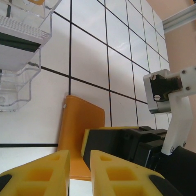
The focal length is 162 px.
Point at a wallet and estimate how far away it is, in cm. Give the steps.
Pixel: (81, 118)
Opposite edges: (74, 179), (85, 100)
Size in the image = sqrt((85 - 74)**2 + (179 - 100)**2) = 80 px
Actual size ~ 10.7 cm
Depth = focal length * actual size / size in the image = 162 * 10.7 / 80 = 21.7 cm
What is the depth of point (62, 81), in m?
0.234
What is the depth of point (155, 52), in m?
0.540
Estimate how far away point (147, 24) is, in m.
0.534
